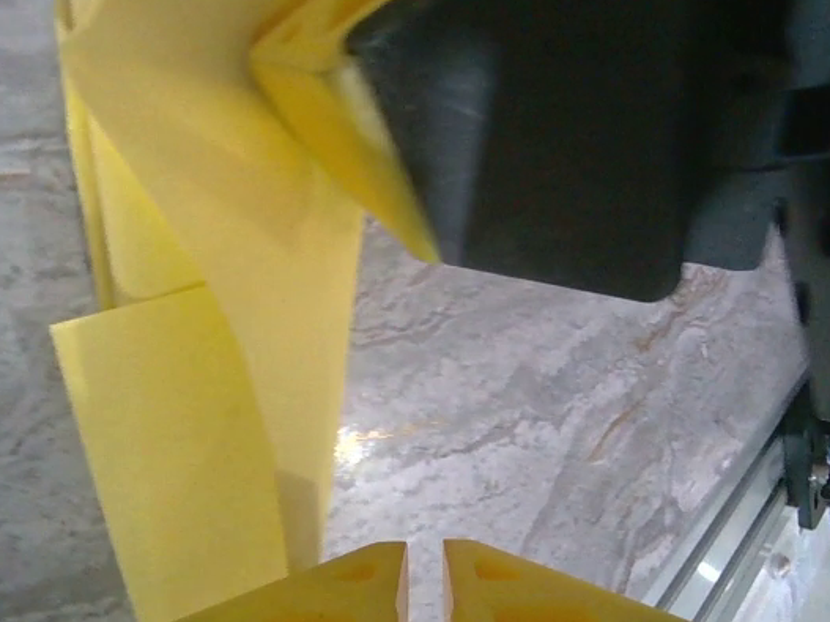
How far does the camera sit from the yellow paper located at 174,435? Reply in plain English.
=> It's 9.2 centimetres away.
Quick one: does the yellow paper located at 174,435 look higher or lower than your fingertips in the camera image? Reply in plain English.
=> The yellow paper located at 174,435 is higher in the camera image.
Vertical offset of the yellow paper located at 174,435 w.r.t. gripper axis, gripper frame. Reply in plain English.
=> Just 1.9 centimetres up.
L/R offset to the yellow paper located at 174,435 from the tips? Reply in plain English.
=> 3.7 centimetres to the left, roughly.
